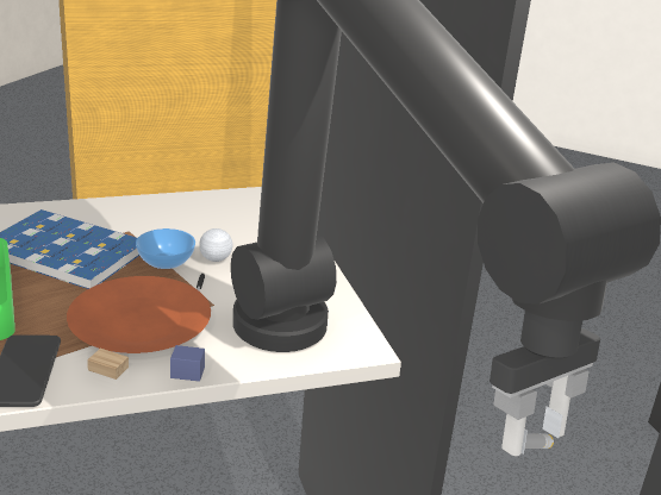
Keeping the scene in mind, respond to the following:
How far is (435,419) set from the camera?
134.8 cm

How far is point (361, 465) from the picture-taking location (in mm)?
1705

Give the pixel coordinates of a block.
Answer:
(187, 363)

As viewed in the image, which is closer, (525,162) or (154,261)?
(525,162)

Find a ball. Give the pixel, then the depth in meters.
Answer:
(216, 244), 1.427 meters

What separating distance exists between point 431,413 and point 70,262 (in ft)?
2.059

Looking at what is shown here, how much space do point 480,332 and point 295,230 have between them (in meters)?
1.761

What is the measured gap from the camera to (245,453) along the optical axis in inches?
87.88

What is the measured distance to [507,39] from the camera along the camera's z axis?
3.431ft

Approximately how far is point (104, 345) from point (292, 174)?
362 mm

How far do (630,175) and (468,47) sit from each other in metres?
0.424

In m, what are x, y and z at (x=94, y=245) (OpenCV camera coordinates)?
(-0.398, -0.003, 1.440)

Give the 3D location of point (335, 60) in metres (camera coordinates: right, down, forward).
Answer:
(0.006, -0.234, 1.073)

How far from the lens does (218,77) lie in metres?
2.405

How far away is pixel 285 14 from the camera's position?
3.374 feet

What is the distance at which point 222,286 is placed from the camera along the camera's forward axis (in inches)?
54.87

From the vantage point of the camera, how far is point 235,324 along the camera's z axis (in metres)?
1.269
